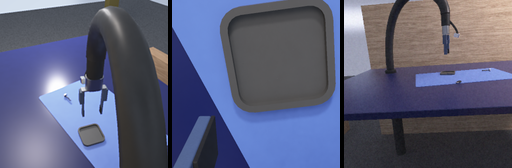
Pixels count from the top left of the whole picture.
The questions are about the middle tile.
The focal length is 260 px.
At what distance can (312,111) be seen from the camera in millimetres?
258

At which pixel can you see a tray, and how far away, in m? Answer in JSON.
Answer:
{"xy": [280, 54], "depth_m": 0.235}

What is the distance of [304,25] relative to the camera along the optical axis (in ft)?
0.740

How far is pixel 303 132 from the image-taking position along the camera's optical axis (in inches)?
10.52

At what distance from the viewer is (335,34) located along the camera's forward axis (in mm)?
231

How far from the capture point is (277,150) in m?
0.276

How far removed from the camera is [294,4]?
0.213 meters

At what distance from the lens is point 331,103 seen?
0.255 meters

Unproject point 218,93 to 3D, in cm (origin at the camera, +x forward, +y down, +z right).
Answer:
(25.4, 1.0, -3.7)

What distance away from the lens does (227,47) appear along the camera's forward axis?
227 millimetres

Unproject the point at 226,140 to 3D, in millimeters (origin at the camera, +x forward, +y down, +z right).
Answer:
(276, 61, -31)
